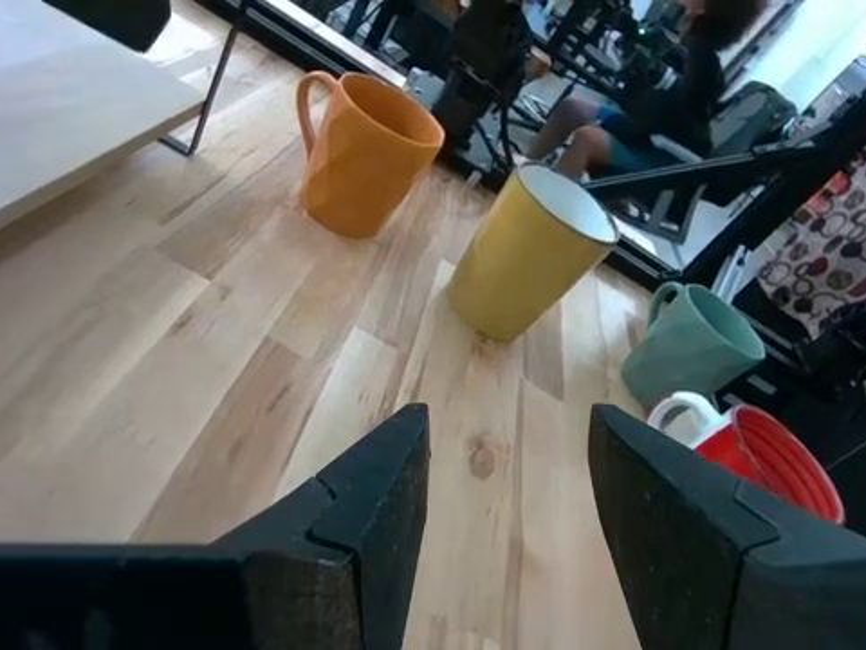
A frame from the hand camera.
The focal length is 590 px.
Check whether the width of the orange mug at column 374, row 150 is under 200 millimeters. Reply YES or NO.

YES

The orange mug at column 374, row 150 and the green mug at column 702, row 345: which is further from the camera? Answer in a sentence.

I think the green mug.

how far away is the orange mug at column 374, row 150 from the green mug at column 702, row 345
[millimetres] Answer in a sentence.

They're about 307 millimeters apart.

